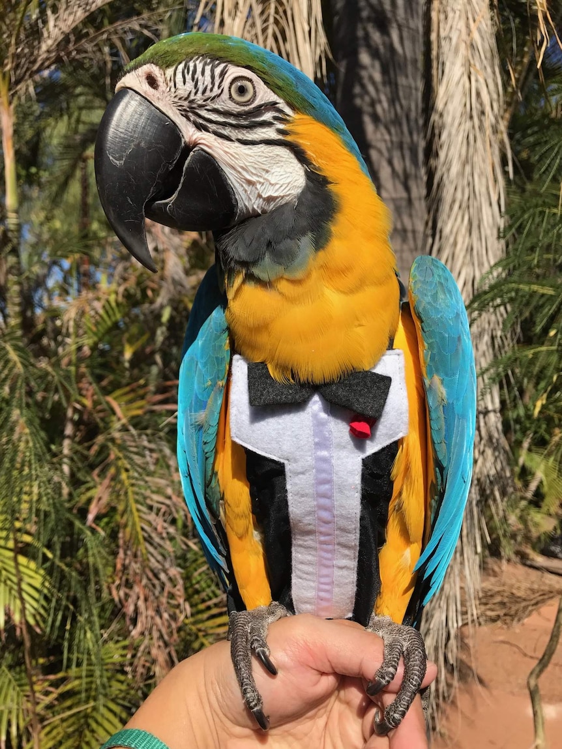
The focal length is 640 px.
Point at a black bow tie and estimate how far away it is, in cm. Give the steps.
Position in the image: (336, 393)
Opposite edges: (248, 386), (387, 395)
Size in pixels = √((387 - 248)² + (395 - 386)²) = 139 px
Actual size ≈ 6.7 cm
Depth = focal length × actual size / size in pixels = 640 × 6.7 / 139 = 30.8 cm
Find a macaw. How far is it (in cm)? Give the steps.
Position in the image: (295, 352)
Opposite edges: (195, 33), (399, 719)
Size in pixels = √((399 - 195)² + (719 - 33)²) = 716 px
Actual size ≈ 35.1 cm
Depth = focal length × actual size / size in pixels = 640 × 35.1 / 716 = 31.4 cm
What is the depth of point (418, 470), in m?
0.341
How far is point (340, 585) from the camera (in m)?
0.343
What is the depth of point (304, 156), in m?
0.294
